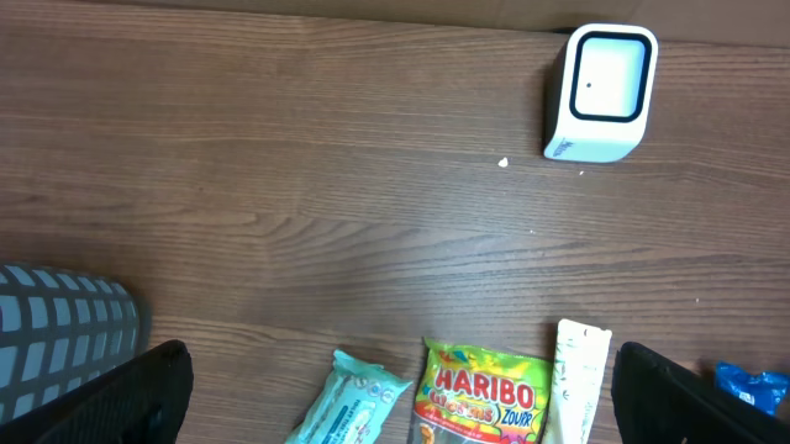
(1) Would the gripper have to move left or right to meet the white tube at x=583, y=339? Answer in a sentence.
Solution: In this image, the white tube at x=583, y=339 sits on the gripper's right.
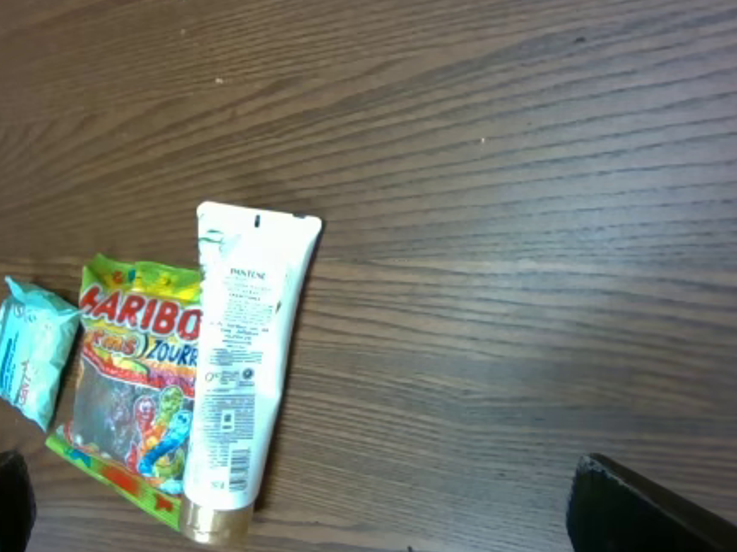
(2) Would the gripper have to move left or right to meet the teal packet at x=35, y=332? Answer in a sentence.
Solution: In this image, the teal packet at x=35, y=332 sits on the gripper's left.
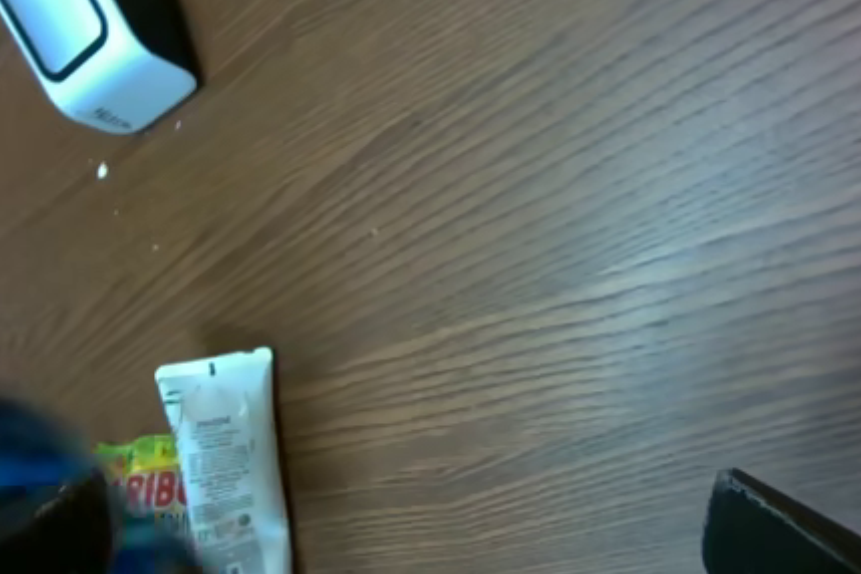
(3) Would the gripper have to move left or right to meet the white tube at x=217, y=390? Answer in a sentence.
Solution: In this image, the white tube at x=217, y=390 sits on the gripper's left.
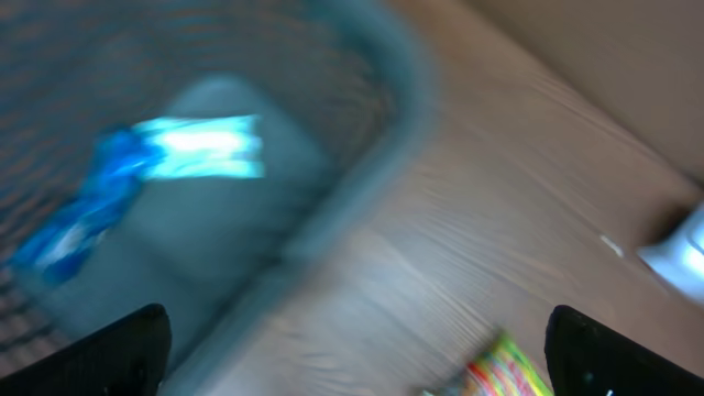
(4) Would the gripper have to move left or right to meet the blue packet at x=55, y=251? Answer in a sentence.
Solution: In this image, the blue packet at x=55, y=251 sits on the gripper's left.
